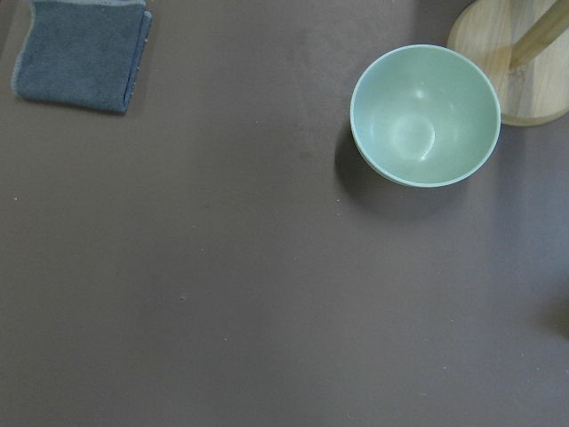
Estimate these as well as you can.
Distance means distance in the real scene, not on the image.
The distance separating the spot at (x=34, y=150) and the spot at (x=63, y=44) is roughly 11.9 centimeters.
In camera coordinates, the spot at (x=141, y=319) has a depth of 40.2 centimeters.
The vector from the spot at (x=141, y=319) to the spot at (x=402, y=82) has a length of 34.6 centimeters.
